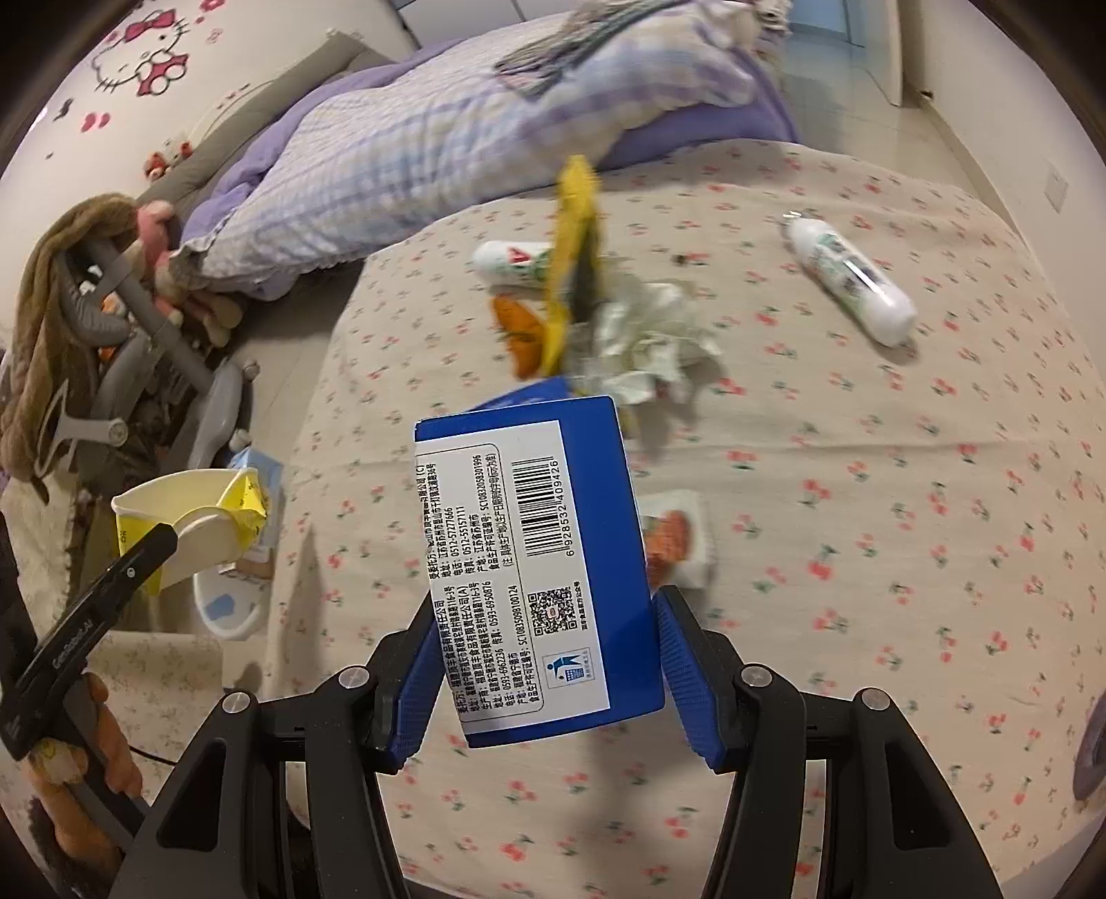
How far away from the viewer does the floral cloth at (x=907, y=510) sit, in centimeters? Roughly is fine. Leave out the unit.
17
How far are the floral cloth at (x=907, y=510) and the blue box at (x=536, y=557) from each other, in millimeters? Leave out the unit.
200
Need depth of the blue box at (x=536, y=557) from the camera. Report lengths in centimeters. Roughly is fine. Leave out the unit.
10
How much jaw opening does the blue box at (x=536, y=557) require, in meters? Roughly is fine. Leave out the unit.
0.05
